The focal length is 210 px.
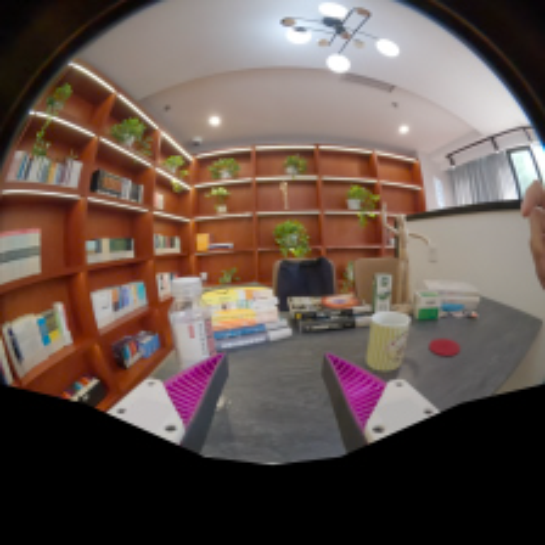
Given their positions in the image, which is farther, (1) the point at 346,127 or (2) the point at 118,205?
(1) the point at 346,127

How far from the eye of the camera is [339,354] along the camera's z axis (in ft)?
1.347

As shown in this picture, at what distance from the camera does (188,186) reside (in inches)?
95.78

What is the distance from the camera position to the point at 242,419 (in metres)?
0.233

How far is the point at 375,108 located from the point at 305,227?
69.39 inches

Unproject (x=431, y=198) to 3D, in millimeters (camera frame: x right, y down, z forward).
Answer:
(2357, -1089, 2356)

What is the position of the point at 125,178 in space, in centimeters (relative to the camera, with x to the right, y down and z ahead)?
(-140.7, -87.6, 149.1)

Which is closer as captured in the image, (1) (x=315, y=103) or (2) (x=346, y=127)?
(1) (x=315, y=103)

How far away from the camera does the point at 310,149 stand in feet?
8.052

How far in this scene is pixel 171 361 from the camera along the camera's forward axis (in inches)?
15.23

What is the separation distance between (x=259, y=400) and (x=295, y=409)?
59 millimetres

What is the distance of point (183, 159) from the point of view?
2.352 metres

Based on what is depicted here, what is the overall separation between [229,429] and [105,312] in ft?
5.157

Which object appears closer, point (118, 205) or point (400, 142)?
point (118, 205)

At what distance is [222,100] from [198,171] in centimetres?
118.7

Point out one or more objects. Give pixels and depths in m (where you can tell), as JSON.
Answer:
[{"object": "yellow-green cup", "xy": [388, 339], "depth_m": 0.312}, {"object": "dark box", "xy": [319, 312], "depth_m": 0.569}, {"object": "pale upright container", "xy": [193, 332], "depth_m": 0.208}, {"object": "white partition", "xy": [475, 256]}, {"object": "grey table", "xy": [273, 390], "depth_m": 0.303}]

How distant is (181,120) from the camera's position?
178.8cm

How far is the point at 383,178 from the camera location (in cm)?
252.9
